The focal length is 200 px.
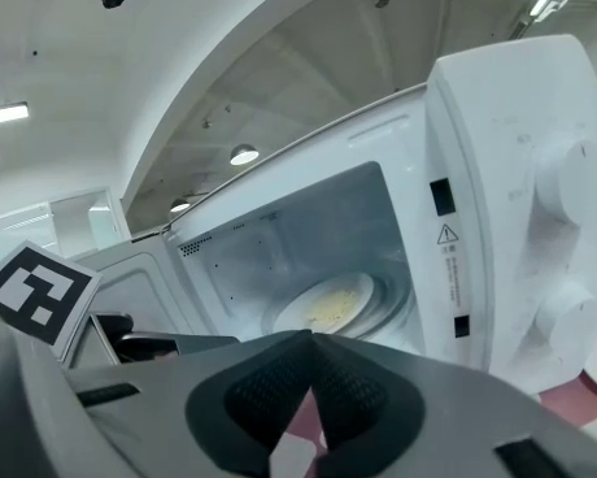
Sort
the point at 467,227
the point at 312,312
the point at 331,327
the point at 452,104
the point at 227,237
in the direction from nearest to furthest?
the point at 452,104 < the point at 467,227 < the point at 331,327 < the point at 312,312 < the point at 227,237

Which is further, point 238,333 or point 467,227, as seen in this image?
point 238,333

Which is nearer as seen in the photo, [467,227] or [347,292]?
[467,227]

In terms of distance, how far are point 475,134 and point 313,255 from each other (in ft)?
1.317

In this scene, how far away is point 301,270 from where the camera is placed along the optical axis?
0.466m

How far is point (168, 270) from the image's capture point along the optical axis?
244mm

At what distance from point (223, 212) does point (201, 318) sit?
0.185m

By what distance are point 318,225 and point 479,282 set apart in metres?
0.341

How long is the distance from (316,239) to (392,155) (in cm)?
33.6

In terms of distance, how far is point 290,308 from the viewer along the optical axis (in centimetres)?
30.5

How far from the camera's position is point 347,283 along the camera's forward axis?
0.994 feet

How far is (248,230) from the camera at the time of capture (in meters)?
0.387

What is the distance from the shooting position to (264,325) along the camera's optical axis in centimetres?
30.6

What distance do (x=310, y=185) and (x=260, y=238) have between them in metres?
0.306

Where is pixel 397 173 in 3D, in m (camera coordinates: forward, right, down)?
(0.100, 0.057, -0.038)

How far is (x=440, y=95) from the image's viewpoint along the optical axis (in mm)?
62

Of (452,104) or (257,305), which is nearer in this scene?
(452,104)

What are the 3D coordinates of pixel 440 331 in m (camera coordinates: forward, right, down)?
(0.115, 0.103, 0.069)

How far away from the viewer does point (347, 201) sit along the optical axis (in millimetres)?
367

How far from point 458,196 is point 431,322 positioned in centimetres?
9.1

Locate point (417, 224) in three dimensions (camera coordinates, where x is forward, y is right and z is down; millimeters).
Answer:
(104, 71, -9)

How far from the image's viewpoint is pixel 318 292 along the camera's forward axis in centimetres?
31.7

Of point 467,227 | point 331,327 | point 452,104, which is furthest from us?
point 331,327
